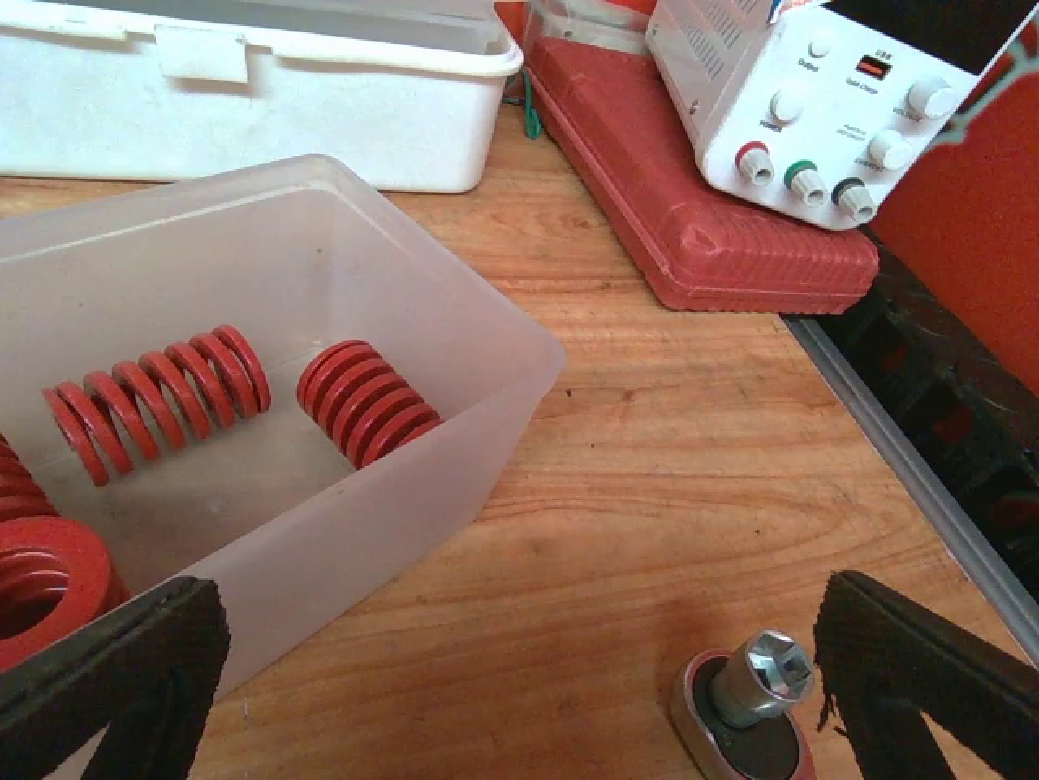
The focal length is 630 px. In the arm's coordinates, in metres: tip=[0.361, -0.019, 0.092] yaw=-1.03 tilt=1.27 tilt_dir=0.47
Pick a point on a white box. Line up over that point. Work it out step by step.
White box: at (150, 90)
Spot straight below the gripper: (451, 758)
Gap right in the picture ~ -0.146 m
Gap up in the picture ~ 0.214 m
Picture right, in the arm's axes = (cos(yaw), sin(yaw)) = (cos(-1.03), sin(-1.03)) = (0.515, -0.857)
Picture up, in the arm's axes = (-sin(yaw), cos(yaw)) = (0.857, 0.515)
Move = gap right * picture right + gap up * picture up = -0.146 * (0.515, -0.857) + 0.214 * (0.857, 0.515) = (0.108, 0.235) m
Target = tip + move = (0.361, -0.019) + (0.108, 0.235) = (0.469, 0.216) m
Distance to move = sqrt(0.108**2 + 0.235**2) = 0.259 m
Already lined up (within 0.02 m)? 0.259 >= 0.02, so no
